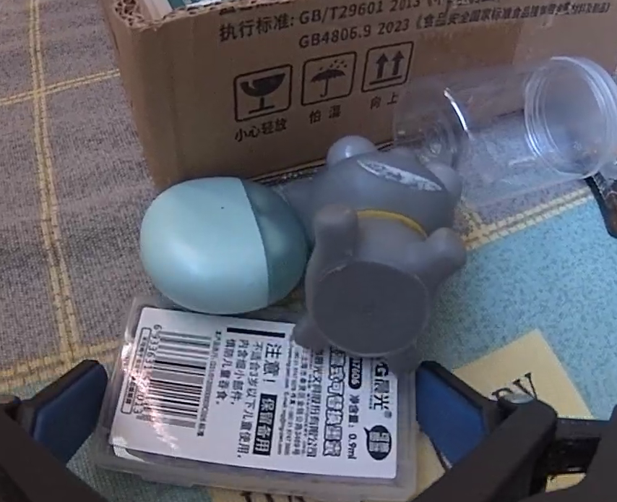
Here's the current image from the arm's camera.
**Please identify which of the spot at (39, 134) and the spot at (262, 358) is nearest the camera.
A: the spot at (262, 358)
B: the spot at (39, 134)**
A

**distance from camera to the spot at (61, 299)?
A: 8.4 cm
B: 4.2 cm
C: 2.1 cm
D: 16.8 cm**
D

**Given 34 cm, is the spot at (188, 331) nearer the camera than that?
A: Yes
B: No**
A

